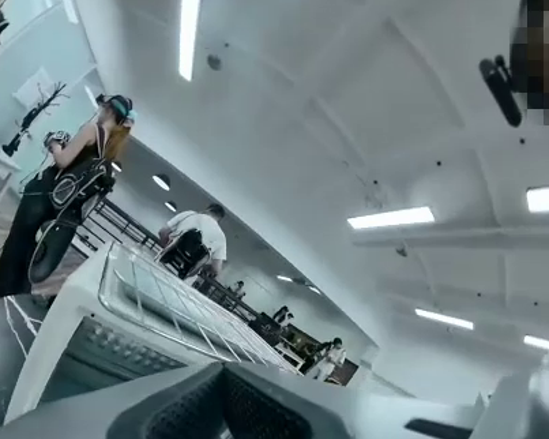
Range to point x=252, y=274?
468.1 centimeters.

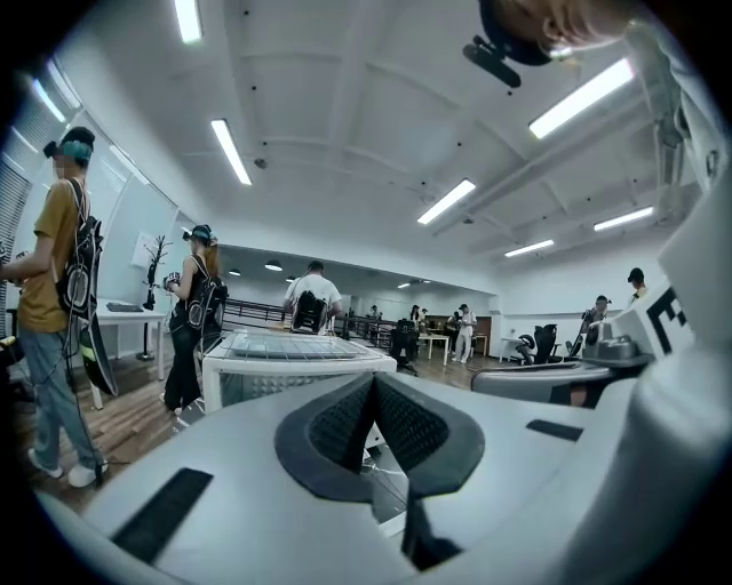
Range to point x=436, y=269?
435.4 centimeters.

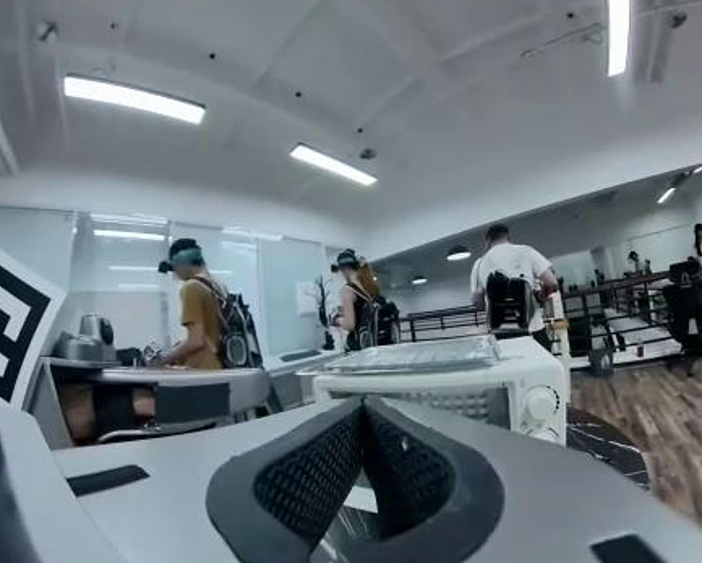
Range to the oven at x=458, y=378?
32.3 centimeters.

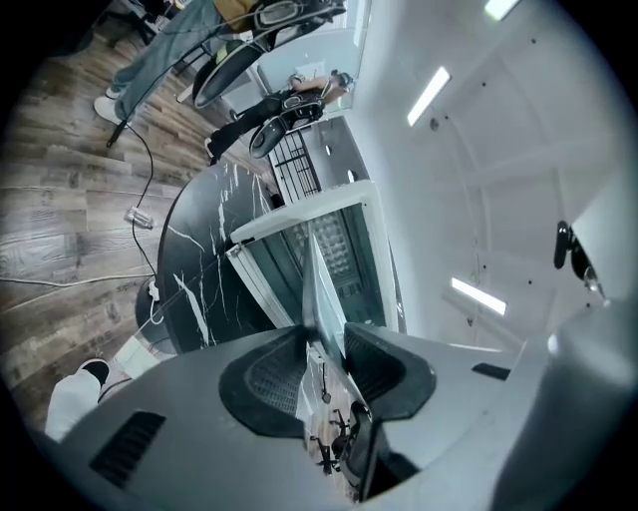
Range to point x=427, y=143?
231.3 centimeters.

